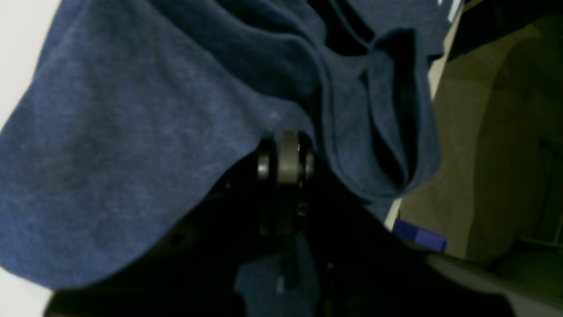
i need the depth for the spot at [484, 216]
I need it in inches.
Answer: 38
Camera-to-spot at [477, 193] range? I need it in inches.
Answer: 37
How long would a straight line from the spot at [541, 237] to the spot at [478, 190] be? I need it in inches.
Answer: 17
